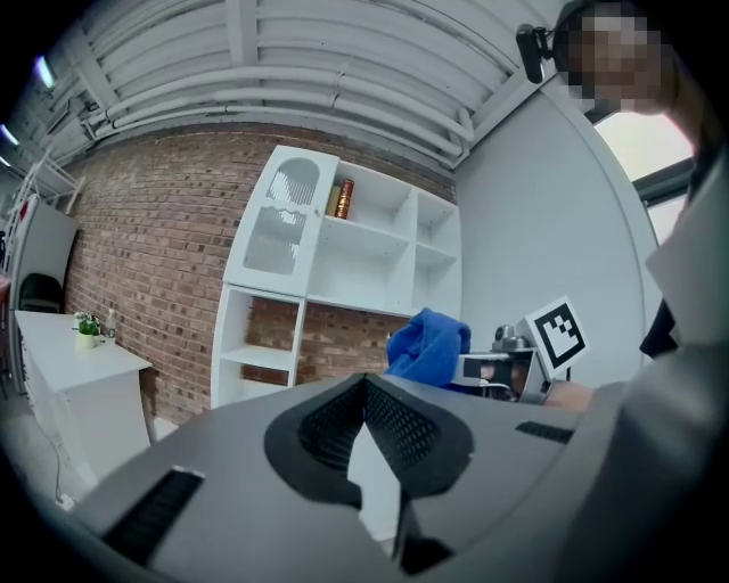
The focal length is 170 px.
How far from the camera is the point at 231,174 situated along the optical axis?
81.1cm

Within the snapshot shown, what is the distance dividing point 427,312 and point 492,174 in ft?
4.552

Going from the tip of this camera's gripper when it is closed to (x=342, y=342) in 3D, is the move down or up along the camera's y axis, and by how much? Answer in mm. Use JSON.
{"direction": "down", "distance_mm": 225}

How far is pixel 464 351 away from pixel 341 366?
2.748 ft

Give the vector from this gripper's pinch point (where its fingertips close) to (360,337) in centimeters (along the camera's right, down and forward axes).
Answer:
(-2.8, 20.7, 82.4)

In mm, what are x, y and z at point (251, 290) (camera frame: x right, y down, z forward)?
(-389, 1, 533)

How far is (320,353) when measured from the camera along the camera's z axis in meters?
0.862

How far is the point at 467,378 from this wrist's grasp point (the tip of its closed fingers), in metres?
0.104

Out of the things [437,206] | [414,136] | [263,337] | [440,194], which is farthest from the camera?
[440,194]

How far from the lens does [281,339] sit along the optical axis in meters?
0.814

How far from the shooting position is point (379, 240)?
76.6cm

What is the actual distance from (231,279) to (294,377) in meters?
0.418

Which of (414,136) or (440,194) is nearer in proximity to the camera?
(414,136)

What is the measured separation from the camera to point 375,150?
113.1 cm

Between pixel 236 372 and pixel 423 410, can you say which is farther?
pixel 236 372

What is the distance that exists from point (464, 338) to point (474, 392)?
66 millimetres

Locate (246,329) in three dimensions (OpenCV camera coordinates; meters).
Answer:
(-0.597, 0.198, 0.767)

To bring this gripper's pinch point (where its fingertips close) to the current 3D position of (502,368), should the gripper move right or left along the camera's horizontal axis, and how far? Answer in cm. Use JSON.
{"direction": "right", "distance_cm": 12.9}

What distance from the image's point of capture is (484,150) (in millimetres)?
959

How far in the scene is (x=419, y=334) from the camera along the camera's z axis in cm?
19.7

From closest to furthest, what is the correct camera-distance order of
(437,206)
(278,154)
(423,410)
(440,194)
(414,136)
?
(423,410)
(278,154)
(437,206)
(414,136)
(440,194)

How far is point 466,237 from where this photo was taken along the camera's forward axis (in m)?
1.110

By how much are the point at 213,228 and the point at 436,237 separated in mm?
1328

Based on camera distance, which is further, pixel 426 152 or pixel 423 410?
pixel 426 152

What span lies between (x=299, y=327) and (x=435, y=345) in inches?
20.56

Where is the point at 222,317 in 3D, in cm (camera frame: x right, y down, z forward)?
(-48.5, 9.1, 49.1)

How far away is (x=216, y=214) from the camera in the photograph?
0.771 metres
